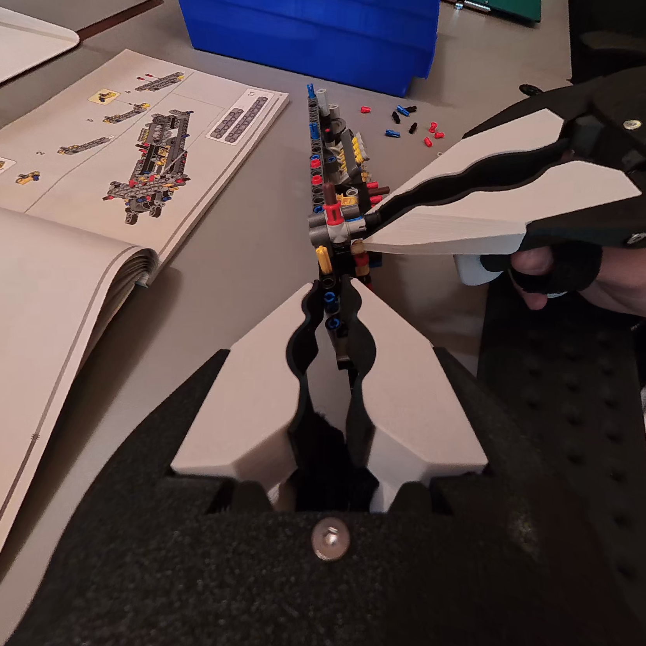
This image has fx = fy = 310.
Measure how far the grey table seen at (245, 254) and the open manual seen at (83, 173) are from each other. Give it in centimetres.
15.2 cm

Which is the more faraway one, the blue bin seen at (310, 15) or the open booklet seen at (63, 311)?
the blue bin

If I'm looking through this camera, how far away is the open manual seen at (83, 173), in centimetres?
26.1 cm

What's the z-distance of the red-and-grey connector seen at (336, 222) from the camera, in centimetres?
13.0 cm

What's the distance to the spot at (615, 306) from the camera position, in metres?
0.193 m

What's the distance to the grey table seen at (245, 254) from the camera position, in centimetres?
24.0 cm

